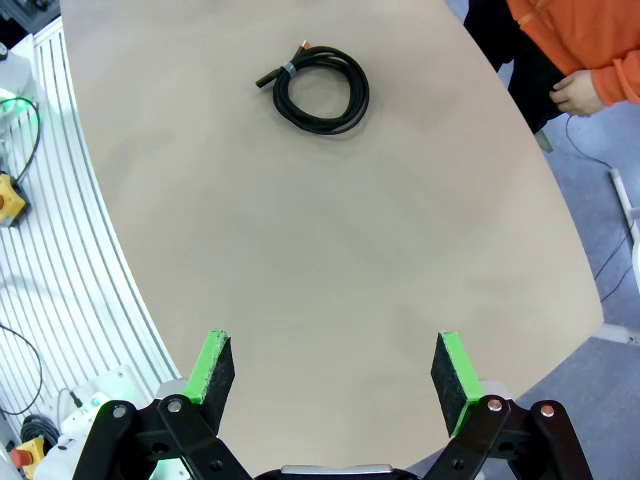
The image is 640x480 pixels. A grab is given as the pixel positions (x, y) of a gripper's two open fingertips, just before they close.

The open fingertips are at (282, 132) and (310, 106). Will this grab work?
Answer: Yes

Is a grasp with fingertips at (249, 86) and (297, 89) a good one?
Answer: Yes

